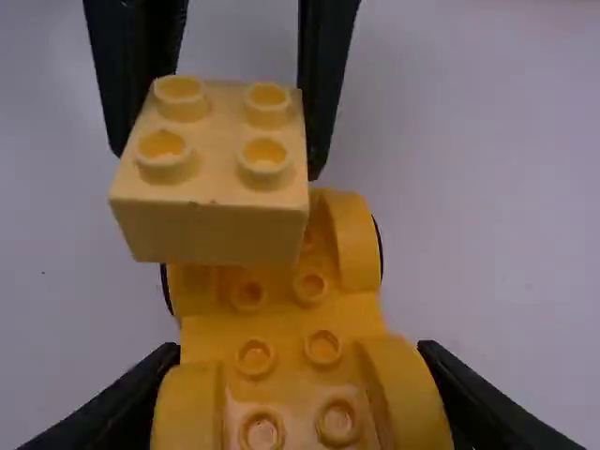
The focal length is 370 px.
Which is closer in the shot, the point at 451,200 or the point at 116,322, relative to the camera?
the point at 116,322

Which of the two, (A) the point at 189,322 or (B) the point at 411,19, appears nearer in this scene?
(A) the point at 189,322

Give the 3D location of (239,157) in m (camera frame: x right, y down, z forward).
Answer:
(-0.010, -0.012, 0.062)

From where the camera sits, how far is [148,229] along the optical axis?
0.061 m

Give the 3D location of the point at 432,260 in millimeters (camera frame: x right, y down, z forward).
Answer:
(47, 11, 133)

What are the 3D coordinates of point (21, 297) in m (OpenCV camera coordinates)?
(-0.091, 0.022, 0.118)

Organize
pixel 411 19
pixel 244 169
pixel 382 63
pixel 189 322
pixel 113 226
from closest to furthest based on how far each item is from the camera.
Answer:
pixel 244 169, pixel 189 322, pixel 113 226, pixel 382 63, pixel 411 19

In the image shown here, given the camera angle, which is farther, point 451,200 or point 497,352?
point 451,200

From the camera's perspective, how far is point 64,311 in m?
0.116

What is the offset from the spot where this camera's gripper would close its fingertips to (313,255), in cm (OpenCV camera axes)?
(0.3, -2.8, 0.2)

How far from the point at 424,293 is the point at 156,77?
0.103 meters

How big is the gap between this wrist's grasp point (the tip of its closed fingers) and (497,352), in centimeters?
6.2

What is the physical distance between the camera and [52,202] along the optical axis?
145 millimetres

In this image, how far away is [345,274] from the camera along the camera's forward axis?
9.2 centimetres

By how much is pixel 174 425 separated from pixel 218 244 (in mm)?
33

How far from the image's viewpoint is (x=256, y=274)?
92mm

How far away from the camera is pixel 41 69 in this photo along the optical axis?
21.0 cm

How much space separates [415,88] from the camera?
209mm

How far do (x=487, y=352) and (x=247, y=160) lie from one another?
0.095 metres

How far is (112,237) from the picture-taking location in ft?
0.442

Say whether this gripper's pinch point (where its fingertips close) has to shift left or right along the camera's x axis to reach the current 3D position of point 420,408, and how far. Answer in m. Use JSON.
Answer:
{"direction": "right", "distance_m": 0.021}

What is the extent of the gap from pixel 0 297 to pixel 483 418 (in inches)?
5.53

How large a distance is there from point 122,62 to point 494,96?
204mm

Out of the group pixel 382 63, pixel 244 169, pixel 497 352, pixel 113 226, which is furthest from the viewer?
pixel 382 63

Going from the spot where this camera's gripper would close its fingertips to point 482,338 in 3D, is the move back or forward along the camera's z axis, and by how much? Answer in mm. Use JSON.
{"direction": "forward", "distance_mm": 19}

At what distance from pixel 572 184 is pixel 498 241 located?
56mm

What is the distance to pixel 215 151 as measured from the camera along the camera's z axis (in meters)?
0.066
